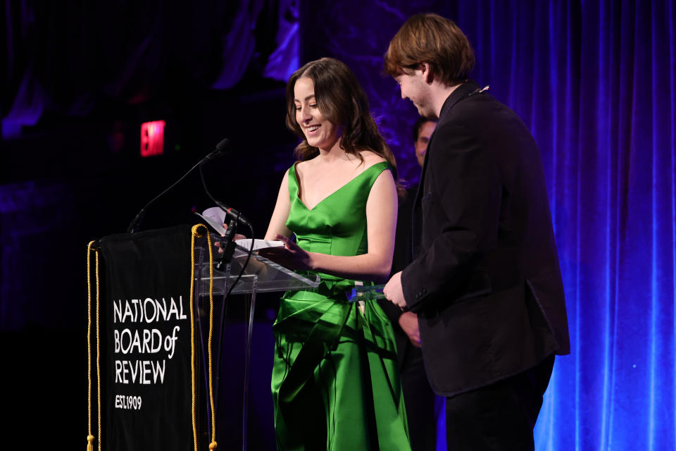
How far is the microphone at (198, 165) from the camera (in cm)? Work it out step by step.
Opposite edges: (127, 231), (228, 138)
Actual size parallel to the image plane: about 35.8 cm
Size in pixels = sqrt((228 - 127)^2 + (231 - 138)^2) = 137 px
Focal length: about 1840 px
Distance from the camera = focal length * actual size / size in pixels = 1840 * 35.8 / 137 = 480.8 cm
